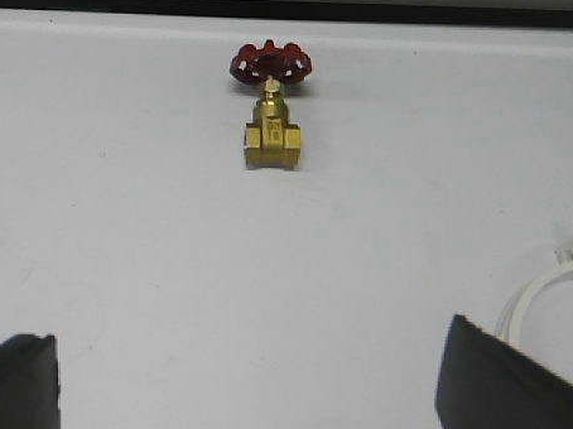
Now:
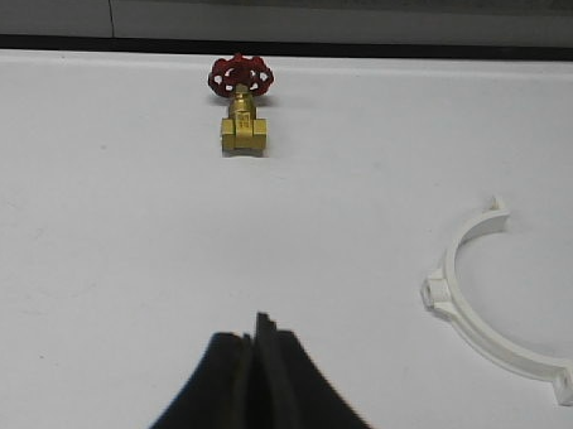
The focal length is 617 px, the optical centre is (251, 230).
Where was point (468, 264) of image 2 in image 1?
[535, 326]
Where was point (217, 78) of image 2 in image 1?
[242, 65]
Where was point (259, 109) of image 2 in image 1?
[292, 103]
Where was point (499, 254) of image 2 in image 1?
[572, 312]
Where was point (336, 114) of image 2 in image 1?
[385, 109]
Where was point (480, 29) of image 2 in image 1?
out of view
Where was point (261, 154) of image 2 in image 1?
[293, 167]
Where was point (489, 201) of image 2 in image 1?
[565, 242]
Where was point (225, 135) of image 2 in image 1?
[249, 148]
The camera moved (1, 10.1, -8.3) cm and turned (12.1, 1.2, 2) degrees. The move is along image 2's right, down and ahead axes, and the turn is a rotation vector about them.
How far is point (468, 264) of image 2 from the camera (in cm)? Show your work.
Match in image 1: (535, 326)
Lens distortion: small
Without the rotation = (535, 326) rotated by (-12.1, -1.2, -2) degrees = (540, 454)
Shift in y = 454 - 264 = 190 px
Pixels from centre = 454 - 230 = 224 px
Depth = (focal length · move down - pixels from centre · move ahead) / shift = (617 · 10.1 - 224 · (-8.3)) / 190 = (6231.7 - (-1859.2)) / 190 = 8090.9 / 190 = 42.6 cm
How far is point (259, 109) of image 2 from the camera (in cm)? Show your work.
Match in image 1: (292, 103)
Lens distortion: small
Without the rotation = (292, 103) rotated by (-12.1, -1.2, -2) degrees = (276, 234)
Shift in y = 234 - 109 = 125 px
Pixels from centre = 234 - 230 = 4 px
Depth = (focal length · move down - pixels from centre · move ahead) / shift = (617 · 10.1 - 4 · (-8.3)) / 125 = (6231.7 - (-33.2)) / 125 = 6264.9 / 125 = 50.1 cm
